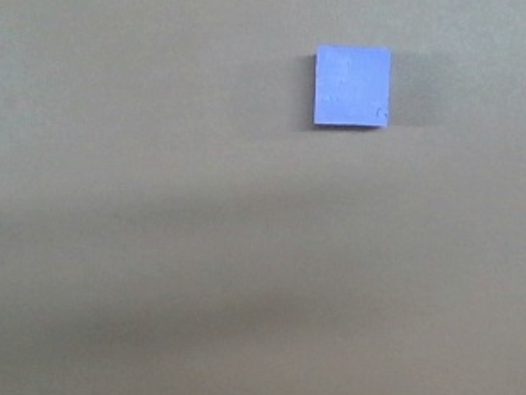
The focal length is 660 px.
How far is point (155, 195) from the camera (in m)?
0.610
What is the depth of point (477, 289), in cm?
62.5
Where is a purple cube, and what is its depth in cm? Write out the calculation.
Location: (352, 73)
Edge pixels: (352, 46), (352, 126)
Span in the image = 126 - 46 = 80 px
Physical span: about 6.3 cm
Distance from the camera = focal length * physical span / span in the image = 660 * 6.3 / 80 = 52.0 cm
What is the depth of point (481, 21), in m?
0.569
